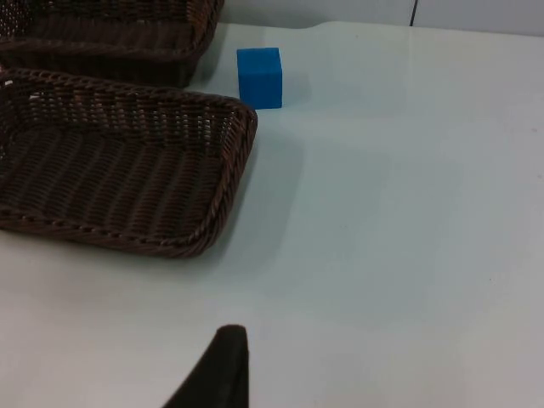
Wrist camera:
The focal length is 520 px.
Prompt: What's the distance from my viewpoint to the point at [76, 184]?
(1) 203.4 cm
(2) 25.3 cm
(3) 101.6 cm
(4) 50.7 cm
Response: 4

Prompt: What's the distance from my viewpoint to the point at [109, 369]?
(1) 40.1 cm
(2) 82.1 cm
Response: 1

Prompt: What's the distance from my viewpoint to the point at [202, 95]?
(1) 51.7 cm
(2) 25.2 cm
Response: 1

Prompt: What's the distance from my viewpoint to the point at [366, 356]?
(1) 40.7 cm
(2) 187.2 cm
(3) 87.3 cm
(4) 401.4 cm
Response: 1

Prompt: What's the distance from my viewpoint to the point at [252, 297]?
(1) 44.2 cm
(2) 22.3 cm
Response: 1

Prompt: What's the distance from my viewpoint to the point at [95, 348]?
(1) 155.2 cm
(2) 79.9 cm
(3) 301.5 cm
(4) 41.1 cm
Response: 4

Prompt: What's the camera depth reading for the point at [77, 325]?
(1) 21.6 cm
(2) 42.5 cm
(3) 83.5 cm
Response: 2

